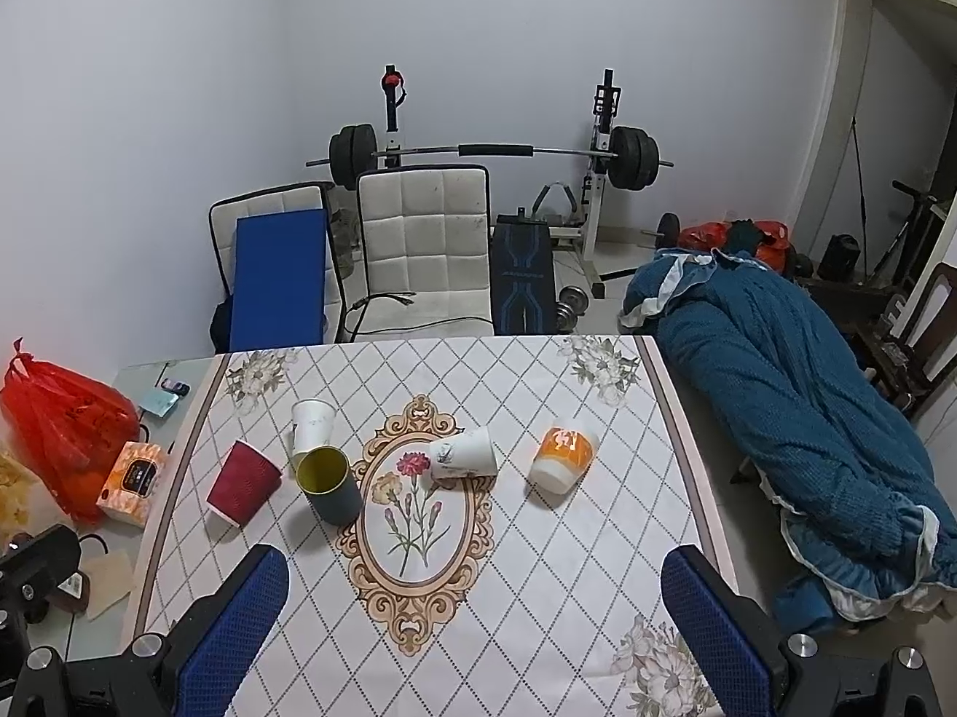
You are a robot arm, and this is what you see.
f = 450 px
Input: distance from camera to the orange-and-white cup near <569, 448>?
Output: About 60.5 cm.
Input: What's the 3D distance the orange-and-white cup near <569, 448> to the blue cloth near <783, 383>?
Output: Best guess: 110.9 cm.
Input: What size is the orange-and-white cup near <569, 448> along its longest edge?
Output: I'd say 11.7 cm.
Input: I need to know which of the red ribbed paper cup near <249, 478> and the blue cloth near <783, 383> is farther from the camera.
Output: Probably the blue cloth.
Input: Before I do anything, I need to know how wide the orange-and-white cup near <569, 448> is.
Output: Looks like 7.5 cm.
